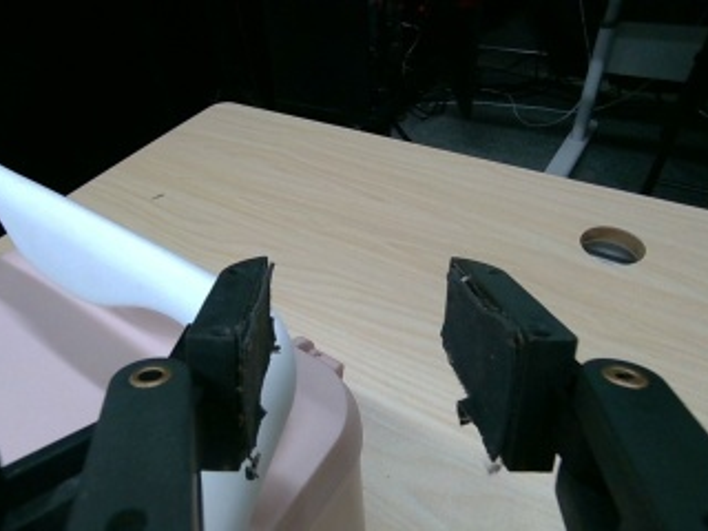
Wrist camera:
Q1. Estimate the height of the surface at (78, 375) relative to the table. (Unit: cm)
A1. 14.5 centimeters

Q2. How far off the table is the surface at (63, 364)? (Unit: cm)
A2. 14.6 centimeters

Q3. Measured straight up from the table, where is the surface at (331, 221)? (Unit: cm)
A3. 0.0 centimeters

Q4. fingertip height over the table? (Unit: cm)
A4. 21.4 centimeters

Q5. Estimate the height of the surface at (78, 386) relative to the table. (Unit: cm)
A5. 14.5 centimeters

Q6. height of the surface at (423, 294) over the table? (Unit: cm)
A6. 0.0 centimeters

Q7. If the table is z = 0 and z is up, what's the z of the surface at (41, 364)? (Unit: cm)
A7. 14.6 centimeters

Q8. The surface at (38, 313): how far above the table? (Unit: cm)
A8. 14.8 centimeters

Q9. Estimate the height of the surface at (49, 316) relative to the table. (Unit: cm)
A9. 14.8 centimeters

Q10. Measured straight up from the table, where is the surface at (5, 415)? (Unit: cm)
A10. 14.4 centimeters

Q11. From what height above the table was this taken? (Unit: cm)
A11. 29.6 centimeters

